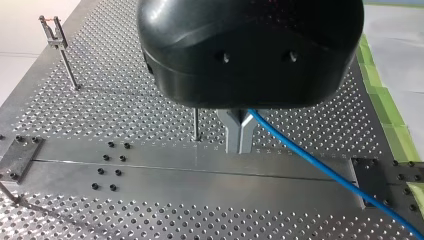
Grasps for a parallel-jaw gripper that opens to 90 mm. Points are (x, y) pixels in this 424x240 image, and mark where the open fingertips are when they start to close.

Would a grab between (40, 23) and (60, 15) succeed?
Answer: No

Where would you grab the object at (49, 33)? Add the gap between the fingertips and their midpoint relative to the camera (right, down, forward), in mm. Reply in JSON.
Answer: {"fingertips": [[34, 37], [73, 27]], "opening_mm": 70, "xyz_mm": [-305, -184, 577]}

